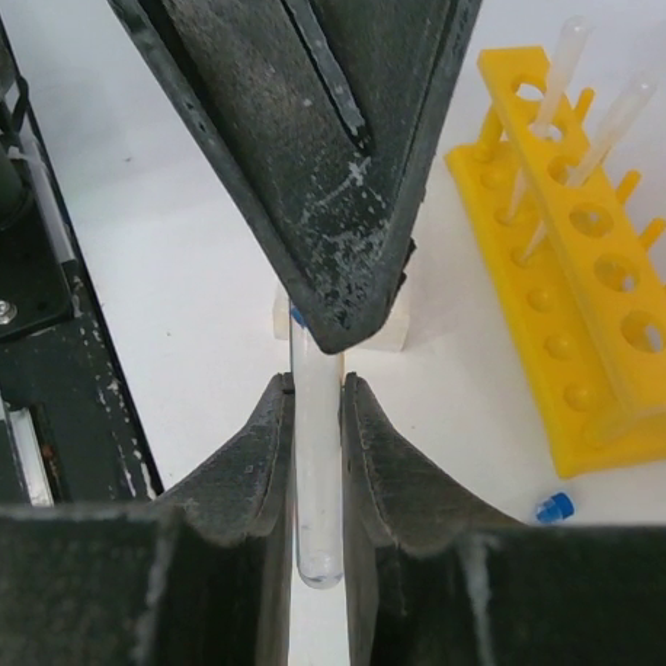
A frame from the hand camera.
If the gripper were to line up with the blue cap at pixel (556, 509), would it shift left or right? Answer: Right
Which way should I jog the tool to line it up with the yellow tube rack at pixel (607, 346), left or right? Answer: Right
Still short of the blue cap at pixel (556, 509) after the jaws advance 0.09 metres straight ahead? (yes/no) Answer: No
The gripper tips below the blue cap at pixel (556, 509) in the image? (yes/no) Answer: No
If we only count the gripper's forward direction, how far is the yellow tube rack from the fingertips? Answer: Roughly 0.083 metres
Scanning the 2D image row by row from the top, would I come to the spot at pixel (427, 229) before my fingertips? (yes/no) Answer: Yes
